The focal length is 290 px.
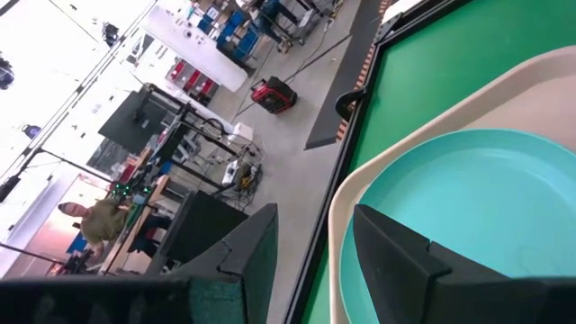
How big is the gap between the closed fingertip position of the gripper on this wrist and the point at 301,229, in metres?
2.04

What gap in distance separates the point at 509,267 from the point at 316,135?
8.006ft

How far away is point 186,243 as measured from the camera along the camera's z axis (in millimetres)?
2438

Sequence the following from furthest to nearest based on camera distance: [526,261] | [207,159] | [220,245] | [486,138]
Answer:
[207,159] → [486,138] → [526,261] → [220,245]

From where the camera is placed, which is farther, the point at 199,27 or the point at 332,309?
the point at 199,27

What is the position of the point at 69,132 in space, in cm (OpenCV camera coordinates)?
(-286.6, -41.6, 374.4)

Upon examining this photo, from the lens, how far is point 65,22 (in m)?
3.75

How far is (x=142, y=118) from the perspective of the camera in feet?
10.27

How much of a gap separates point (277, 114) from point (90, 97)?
8.376 ft

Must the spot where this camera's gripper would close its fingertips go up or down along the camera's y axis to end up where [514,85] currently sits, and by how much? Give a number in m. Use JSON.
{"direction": "up", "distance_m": 0.108}

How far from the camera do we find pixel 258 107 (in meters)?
4.61

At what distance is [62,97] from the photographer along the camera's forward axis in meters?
3.79

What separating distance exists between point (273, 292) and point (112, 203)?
201.4 cm

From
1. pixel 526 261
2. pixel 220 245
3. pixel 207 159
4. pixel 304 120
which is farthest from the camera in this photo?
pixel 207 159

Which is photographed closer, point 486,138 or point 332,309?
point 486,138

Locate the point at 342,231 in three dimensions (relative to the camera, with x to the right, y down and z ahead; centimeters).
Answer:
(7.5, 9.7, 42.2)

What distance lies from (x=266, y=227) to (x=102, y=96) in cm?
477.5

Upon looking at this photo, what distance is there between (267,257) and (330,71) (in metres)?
3.22

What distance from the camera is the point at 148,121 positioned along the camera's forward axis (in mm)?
3163

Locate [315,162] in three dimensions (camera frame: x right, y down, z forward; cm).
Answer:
(20.6, -1.9, 243.3)

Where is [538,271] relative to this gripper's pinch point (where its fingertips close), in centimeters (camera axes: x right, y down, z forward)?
(18.3, 6.4, 11.5)

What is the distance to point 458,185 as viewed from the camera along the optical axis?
1.020 feet

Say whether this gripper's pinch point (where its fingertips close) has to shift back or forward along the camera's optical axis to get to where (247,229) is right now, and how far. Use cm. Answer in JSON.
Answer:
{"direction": "back", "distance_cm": 2.8}

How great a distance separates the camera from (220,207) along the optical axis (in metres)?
2.65

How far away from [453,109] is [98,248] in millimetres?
3406

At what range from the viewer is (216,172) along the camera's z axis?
3.94m

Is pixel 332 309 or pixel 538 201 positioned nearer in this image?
pixel 538 201
